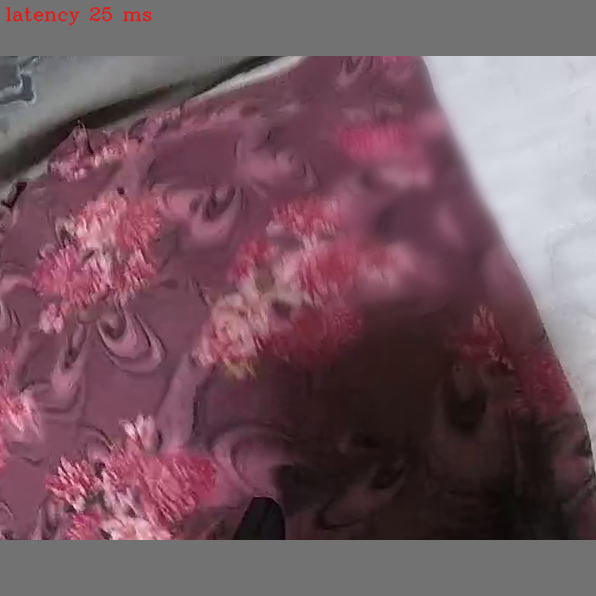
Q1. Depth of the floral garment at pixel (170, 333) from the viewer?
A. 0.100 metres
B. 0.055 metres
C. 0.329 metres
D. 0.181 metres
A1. D.

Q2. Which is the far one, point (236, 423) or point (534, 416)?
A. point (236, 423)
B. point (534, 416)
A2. A.

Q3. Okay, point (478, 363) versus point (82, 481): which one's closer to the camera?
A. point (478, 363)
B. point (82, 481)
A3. A.

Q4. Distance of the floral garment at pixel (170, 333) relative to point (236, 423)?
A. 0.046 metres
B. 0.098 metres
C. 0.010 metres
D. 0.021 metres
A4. A.

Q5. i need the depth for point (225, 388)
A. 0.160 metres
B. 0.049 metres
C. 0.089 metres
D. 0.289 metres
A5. A.

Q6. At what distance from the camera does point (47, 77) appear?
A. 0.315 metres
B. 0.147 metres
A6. A.

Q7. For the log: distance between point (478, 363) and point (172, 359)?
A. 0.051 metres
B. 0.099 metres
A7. B.

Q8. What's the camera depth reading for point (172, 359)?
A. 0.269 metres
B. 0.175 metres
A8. B.

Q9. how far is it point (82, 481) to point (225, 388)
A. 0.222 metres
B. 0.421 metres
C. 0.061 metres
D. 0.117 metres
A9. C.

